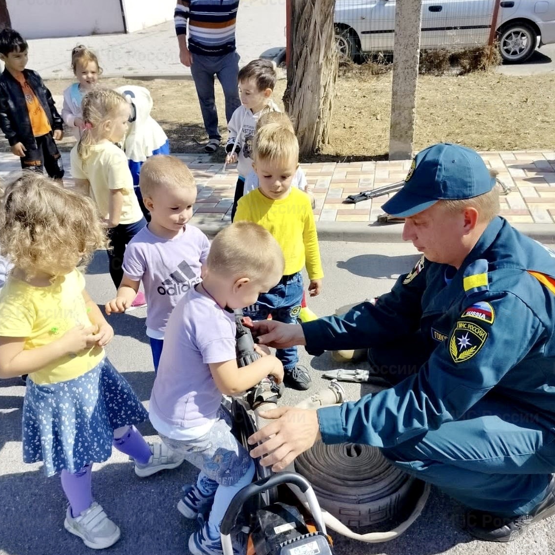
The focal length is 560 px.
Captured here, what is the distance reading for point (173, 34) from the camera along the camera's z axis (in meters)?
17.9

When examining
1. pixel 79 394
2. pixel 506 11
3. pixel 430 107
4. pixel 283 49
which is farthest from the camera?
pixel 283 49

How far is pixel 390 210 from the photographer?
213cm

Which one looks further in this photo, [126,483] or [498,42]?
[498,42]

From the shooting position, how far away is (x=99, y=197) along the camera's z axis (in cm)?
363

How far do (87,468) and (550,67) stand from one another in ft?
37.4

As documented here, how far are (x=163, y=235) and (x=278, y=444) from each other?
1302 mm

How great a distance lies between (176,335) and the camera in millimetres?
1938

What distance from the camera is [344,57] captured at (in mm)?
11281

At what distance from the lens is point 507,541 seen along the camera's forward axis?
7.57ft

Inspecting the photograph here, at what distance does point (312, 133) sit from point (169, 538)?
5.56 meters

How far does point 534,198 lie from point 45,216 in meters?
4.75

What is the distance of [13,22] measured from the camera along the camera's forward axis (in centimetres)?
1834

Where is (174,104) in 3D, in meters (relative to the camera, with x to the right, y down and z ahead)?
(-1.81, -3.06, 9.90)

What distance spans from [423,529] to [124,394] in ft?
4.68

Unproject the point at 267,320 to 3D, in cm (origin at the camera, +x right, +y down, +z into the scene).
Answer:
(-5, 20, 262)

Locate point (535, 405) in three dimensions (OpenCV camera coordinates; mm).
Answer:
(973, 484, 2102)

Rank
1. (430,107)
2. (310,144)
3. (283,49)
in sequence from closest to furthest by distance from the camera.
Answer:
1. (310,144)
2. (430,107)
3. (283,49)

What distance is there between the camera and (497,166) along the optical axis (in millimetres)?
6222

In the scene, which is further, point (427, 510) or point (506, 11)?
point (506, 11)

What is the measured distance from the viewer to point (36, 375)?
7.27ft

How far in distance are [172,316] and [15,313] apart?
57 cm
